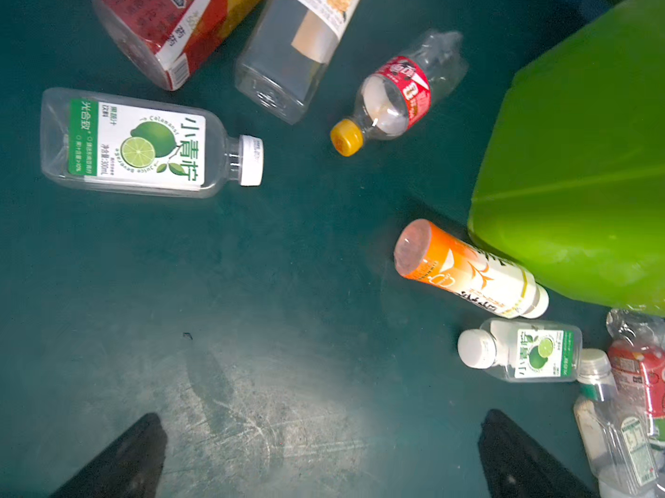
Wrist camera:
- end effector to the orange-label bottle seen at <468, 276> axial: 20.4 cm
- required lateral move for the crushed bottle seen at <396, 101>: Right
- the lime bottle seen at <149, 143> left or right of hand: Left
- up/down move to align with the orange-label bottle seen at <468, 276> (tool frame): 8.3 cm down
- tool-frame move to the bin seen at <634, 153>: 23.0 cm right, 3.8 cm up, 16.8 cm forward
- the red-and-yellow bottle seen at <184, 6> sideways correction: 9.6 cm left
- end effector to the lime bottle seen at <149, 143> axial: 18.9 cm
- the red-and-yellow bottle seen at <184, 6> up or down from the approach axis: Up
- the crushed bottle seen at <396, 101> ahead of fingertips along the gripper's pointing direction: 25.4 cm
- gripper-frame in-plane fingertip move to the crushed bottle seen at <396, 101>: 7.4 cm right, 6.3 cm up
